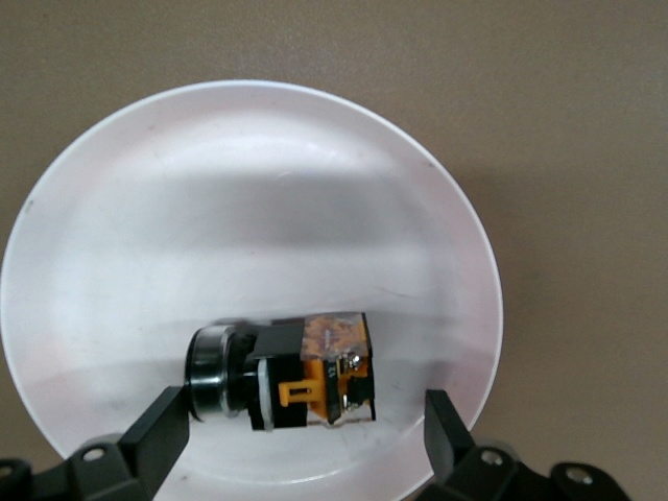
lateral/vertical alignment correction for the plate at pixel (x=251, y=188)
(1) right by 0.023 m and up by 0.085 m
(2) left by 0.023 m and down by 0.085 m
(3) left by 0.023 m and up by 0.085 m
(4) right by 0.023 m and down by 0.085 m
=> (3) left by 0.023 m and up by 0.085 m
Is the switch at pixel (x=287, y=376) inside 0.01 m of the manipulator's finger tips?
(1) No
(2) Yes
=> (1) No
